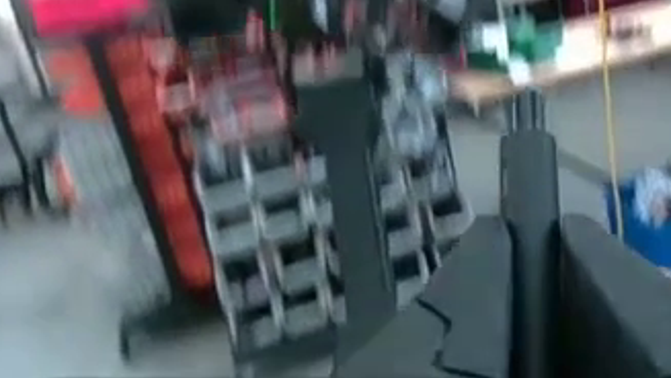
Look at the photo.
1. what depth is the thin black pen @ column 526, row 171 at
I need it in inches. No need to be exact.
Seen from the camera, the thin black pen @ column 526, row 171 lies at a depth of 4 in.
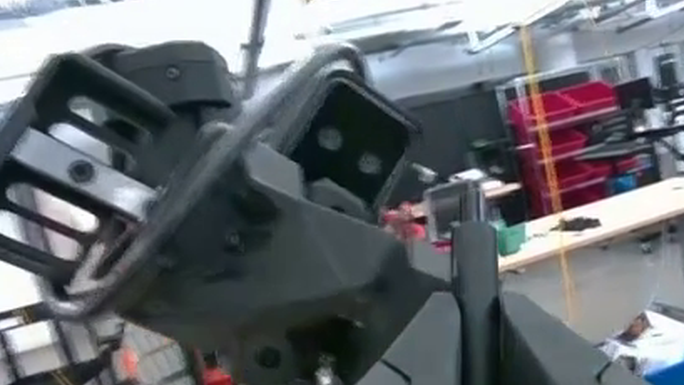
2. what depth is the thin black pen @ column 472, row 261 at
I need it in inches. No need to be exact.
Seen from the camera, the thin black pen @ column 472, row 261 lies at a depth of 4 in.
